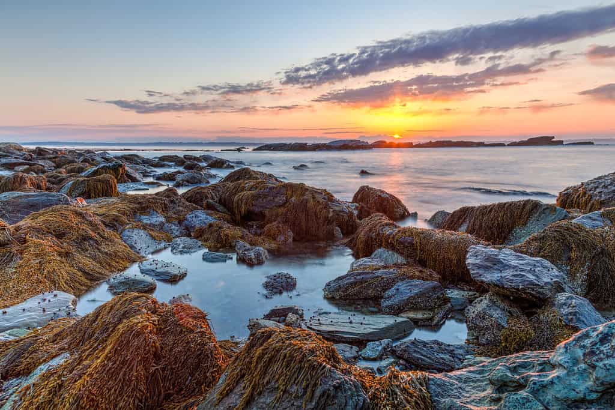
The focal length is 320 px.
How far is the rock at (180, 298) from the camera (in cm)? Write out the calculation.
Endpoints: (169, 300), (192, 300)
Actual span: about 34.2 cm
Span in the image = 192 - 169 = 23 px
Depth = focal length * actual span / span in the image = 320 * 34.2 / 23 = 475.8 cm
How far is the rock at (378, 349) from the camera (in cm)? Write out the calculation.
Endpoints: (358, 353), (391, 348)
Actual span: about 36.5 cm
Span in the image = sqrt((391 - 358)^2 + (353 - 348)^2) = 33 px
Depth = focal length * actual span / span in the image = 320 * 36.5 / 33 = 353.9 cm
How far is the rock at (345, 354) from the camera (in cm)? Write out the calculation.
Endpoints: (333, 345), (359, 351)
Actual span: about 29.1 cm
Span in the image = sqrt((359 - 333)^2 + (351 - 345)^2) = 27 px
Depth = focal length * actual span / span in the image = 320 * 29.1 / 27 = 344.9 cm
